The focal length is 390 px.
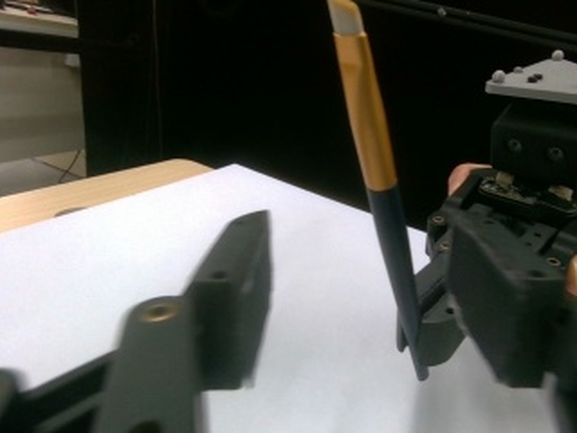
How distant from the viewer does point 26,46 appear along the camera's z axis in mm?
1036

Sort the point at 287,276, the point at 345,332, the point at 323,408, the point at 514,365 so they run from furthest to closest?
the point at 287,276 → the point at 345,332 → the point at 323,408 → the point at 514,365

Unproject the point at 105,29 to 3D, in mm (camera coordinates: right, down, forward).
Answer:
(-552, -567, 1234)

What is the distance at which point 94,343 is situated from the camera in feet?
0.84

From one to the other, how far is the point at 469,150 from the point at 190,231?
0.84 metres

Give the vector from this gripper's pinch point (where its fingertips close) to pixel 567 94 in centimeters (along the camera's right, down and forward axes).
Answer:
(9.8, -5.9, 4.2)

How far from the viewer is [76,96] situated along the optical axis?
5.654 feet

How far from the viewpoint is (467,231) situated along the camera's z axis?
3.39 inches

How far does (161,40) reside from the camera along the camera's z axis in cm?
134.1

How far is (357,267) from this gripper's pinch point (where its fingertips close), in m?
0.30

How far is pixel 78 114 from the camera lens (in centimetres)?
176.2

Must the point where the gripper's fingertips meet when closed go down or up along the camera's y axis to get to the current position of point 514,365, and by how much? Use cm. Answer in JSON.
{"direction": "down", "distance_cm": 2.0}

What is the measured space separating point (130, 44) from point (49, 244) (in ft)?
3.86

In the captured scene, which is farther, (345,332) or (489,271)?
(345,332)

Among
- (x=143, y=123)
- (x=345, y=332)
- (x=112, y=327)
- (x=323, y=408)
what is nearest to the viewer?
(x=323, y=408)

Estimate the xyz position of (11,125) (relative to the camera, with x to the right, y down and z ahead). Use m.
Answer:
(-1.015, -0.336, 1.529)

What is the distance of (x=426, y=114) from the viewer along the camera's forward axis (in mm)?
1019

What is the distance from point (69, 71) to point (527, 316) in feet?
6.33

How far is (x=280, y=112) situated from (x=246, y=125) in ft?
0.51

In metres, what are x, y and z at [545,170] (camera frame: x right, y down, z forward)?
(0.124, -0.022, 0.177)

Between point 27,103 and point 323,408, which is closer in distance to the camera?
point 323,408

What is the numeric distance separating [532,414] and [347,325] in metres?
0.15

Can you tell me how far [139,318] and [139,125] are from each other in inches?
60.00

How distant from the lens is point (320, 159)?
4.072 feet

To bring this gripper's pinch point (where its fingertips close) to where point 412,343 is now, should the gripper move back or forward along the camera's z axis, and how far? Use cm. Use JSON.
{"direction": "forward", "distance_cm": 2.3}

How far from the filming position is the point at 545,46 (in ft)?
2.78

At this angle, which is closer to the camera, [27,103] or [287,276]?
[287,276]
